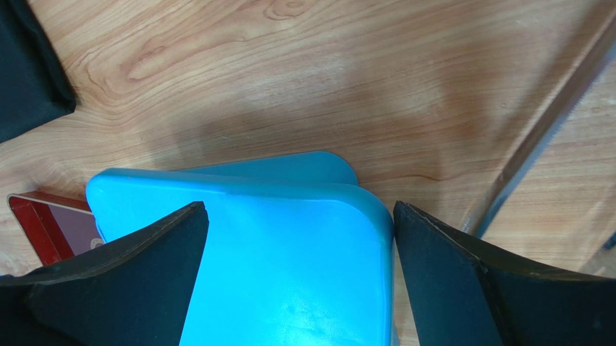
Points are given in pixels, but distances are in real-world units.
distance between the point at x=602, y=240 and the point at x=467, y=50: 115 mm.
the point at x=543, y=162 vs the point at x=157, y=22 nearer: The point at x=543, y=162.
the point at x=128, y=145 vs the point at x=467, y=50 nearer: The point at x=467, y=50.
